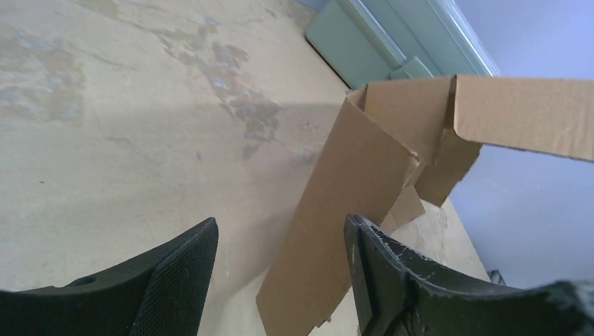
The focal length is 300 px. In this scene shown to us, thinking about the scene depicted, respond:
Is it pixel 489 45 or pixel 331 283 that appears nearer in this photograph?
pixel 331 283

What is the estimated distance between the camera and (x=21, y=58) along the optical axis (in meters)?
0.221

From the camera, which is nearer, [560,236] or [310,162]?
[310,162]

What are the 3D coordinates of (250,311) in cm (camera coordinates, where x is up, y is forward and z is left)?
(-12.3, 26.0, 4.5)

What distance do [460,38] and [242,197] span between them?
44.7 cm

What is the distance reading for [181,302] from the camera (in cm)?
9.7

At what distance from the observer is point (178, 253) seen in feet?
0.315

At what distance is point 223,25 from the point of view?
40.9 centimetres

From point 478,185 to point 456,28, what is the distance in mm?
424

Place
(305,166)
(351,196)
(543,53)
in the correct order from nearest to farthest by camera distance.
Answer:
(351,196) → (305,166) → (543,53)

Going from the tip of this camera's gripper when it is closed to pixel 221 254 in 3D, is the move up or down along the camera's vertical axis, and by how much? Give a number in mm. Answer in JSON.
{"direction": "down", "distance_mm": 50}

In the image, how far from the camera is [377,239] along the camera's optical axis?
0.364 feet

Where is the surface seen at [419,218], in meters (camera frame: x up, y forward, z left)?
(-0.092, 0.571, -0.224)

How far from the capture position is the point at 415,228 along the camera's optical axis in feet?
1.787

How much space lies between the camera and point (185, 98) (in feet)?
1.022

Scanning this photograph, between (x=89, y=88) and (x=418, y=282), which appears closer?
(x=418, y=282)

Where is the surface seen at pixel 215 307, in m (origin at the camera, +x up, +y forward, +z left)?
(-0.111, 0.241, 0.070)

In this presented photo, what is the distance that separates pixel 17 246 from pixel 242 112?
238mm

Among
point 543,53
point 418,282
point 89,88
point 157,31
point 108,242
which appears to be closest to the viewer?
point 418,282

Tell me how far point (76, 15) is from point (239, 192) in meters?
0.216

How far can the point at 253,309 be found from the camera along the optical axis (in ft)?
0.864

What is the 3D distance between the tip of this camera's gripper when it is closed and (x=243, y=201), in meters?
0.166

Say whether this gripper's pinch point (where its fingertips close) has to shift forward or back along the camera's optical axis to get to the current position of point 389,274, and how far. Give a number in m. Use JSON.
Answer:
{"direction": "back", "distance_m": 0.061}

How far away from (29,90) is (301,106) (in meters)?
0.313

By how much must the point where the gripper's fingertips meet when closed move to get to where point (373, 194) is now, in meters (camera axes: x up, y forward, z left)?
(0.011, 0.016, -0.047)

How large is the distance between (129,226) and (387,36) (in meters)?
0.481

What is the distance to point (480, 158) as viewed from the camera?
0.744 m
